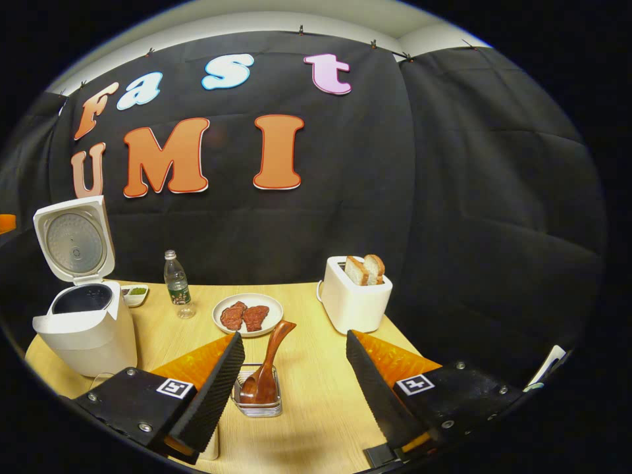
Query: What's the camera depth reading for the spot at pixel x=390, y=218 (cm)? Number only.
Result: 82.7
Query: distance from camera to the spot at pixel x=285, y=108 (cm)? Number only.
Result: 60.3
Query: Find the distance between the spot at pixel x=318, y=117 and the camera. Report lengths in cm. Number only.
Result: 64.1
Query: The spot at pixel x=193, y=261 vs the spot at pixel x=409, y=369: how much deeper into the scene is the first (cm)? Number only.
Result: 61.4
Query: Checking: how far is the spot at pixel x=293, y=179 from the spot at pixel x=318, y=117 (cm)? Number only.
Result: 27.8
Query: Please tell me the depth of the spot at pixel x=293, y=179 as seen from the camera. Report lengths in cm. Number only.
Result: 69.5
